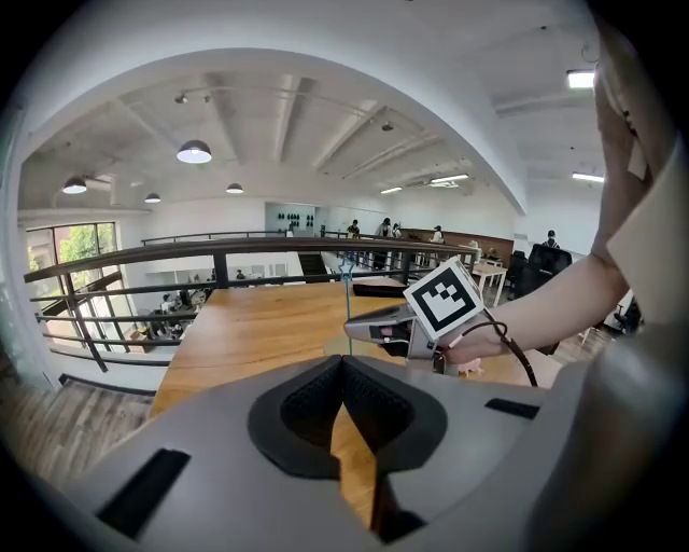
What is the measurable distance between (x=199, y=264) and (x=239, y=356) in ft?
21.953

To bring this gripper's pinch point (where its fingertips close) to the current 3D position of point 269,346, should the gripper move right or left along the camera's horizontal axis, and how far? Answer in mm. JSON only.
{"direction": "left", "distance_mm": 194}

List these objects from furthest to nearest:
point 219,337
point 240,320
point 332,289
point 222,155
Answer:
1. point 222,155
2. point 332,289
3. point 240,320
4. point 219,337

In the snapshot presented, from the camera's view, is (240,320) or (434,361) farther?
(240,320)

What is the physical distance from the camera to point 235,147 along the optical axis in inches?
136.69

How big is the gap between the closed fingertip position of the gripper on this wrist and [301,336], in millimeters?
358

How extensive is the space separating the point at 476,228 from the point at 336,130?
497.1cm

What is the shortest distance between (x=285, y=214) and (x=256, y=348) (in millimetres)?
6722

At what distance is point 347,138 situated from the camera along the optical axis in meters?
3.393

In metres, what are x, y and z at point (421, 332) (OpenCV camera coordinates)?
(0.107, 0.078, 0.202)

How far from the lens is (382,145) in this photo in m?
3.721

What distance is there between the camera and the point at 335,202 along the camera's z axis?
6.432 meters

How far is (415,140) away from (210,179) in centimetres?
628.6

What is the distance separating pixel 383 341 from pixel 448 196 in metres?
6.451

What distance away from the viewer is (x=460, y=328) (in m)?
0.182

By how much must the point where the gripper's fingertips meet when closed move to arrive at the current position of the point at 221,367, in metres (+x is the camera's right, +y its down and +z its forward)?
(-0.283, 0.154, 0.177)

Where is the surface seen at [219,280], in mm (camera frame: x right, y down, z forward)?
(-640, 28, 721)

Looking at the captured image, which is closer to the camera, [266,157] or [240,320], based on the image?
[240,320]

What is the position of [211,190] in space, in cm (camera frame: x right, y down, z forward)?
(-449.1, -291.6, 427.4)

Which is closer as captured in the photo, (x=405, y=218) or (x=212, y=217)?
(x=212, y=217)

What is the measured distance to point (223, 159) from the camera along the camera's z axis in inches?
149.94

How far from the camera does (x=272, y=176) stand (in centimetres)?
518.6

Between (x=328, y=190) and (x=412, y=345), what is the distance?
7.089 meters

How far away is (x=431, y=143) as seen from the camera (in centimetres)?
294.8

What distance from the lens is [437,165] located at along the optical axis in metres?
3.808

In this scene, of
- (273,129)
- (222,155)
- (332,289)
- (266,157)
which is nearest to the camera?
(332,289)

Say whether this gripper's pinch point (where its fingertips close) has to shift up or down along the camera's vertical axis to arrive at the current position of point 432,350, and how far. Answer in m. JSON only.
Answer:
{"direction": "down", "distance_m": 0.051}
